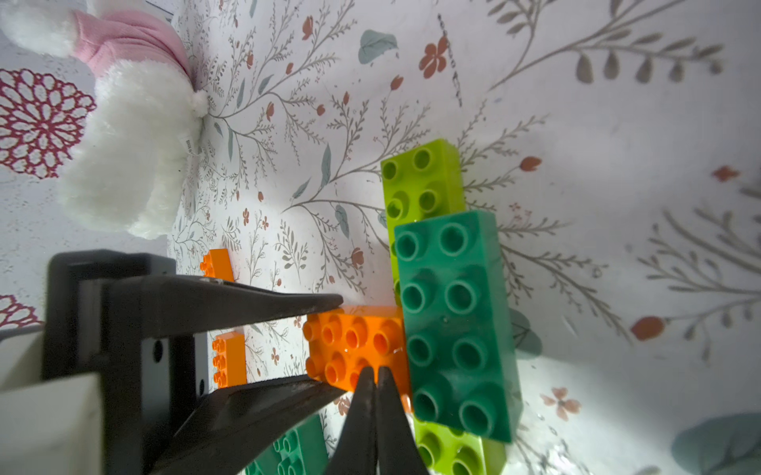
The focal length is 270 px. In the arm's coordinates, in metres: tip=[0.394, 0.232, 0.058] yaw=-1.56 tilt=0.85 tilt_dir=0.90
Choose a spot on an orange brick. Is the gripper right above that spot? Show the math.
Orange brick: at (354, 341)
Going straight down, the gripper lands at: (443, 346)
Gap right in the image ~ -0.014 m
Gap up in the image ~ 0.010 m
Image right, in the arm's axes = (cos(yaw), sin(yaw)) = (cos(-1.56), sin(-1.56)) = (0.011, -1.000)
Image up, in the arm's axes = (-sin(yaw), cos(yaw)) = (1.000, 0.011)
Move = gap right * image right + gap up * image up = -0.014 * (0.011, -1.000) + 0.010 * (1.000, 0.011) = (0.010, 0.014) m
Goal = tip + move = (0.394, 0.232) + (0.010, 0.014) = (0.404, 0.246) m
Distance to move = sqrt(0.010**2 + 0.014**2) = 0.017 m
Lined up (within 0.02 m)? 0.017 < 0.02, so yes
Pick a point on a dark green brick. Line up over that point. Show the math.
Dark green brick: at (453, 321)
Going straight down, the gripper lands at: (443, 346)
Gap right in the image ~ 0.027 m
Gap up in the image ~ 0.025 m
Image right, in the arm's axes = (cos(yaw), sin(yaw)) = (cos(-1.56), sin(-1.56)) = (0.011, -1.000)
Image up, in the arm's axes = (-sin(yaw), cos(yaw)) = (1.000, 0.011)
Move = gap right * image right + gap up * image up = 0.027 * (0.011, -1.000) + 0.025 * (1.000, 0.011) = (0.025, -0.027) m
Goal = tip + move = (0.394, 0.232) + (0.025, -0.027) = (0.419, 0.205) m
Distance to move = sqrt(0.025**2 + (-0.027)**2) = 0.037 m
Already lined up (within 0.02 m)? 0.037 >= 0.02, so no
